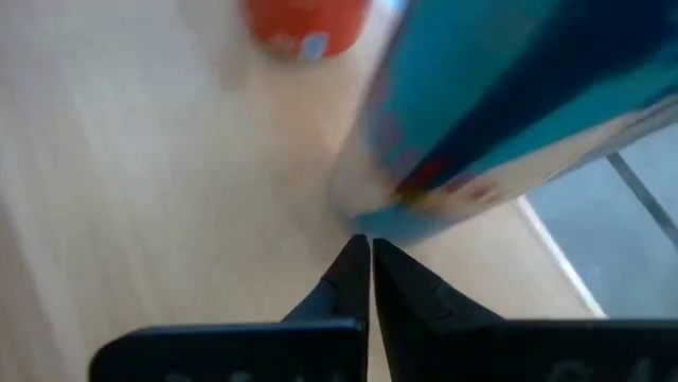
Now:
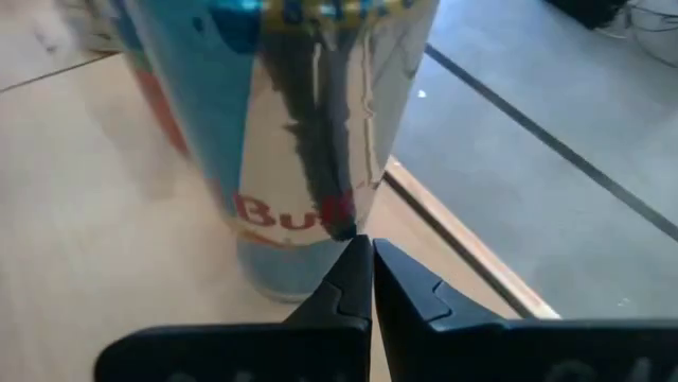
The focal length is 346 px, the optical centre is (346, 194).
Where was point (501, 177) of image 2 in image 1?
hidden
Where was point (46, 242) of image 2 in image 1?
[121, 108]
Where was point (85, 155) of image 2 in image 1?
[156, 21]
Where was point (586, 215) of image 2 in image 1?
[585, 186]
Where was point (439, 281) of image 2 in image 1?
on the gripper
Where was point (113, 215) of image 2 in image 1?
[187, 94]
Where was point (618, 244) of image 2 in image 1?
[605, 218]
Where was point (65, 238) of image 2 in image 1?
[140, 107]
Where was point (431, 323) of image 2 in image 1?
on the gripper
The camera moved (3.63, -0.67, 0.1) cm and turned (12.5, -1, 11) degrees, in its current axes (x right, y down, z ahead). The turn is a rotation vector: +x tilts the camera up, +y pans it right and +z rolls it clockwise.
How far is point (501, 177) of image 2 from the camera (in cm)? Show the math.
In image 1: hidden, so can't triangulate
Estimated depth ≈ 133.8 cm
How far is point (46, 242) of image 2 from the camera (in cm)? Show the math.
In image 1: (121, 108)
Lens distortion: small
Corrected for the turn = (121, 108) rotated by (-12.5, 1, -11) degrees = (128, 228)
Disparity in x = 128 - 46 = 82 px
Pixels from centre = 128 - 346 = -218 px
Depth = (focal length * move right - pixels from centre * move ahead) / disparity = (346 * 3.63 - (-218) * 0.1) / 82 = (1255.98 - (-21.8)) / 82 = 1277.78 / 82 = 15.6 cm
